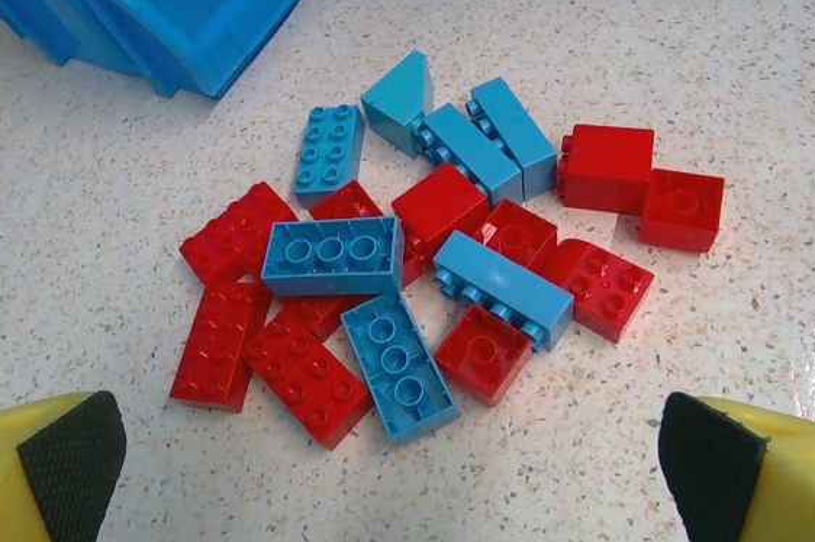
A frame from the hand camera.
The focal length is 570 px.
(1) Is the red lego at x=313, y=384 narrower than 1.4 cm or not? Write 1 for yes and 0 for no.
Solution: 0
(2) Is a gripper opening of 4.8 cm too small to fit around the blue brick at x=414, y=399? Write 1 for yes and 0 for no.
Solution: 0
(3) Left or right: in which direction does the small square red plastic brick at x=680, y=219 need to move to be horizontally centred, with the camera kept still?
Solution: left
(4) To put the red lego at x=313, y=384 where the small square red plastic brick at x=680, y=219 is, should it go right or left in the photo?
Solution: right
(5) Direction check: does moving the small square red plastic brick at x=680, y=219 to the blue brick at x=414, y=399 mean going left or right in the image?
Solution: left
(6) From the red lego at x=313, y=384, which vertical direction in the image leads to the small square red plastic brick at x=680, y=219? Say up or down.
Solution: up
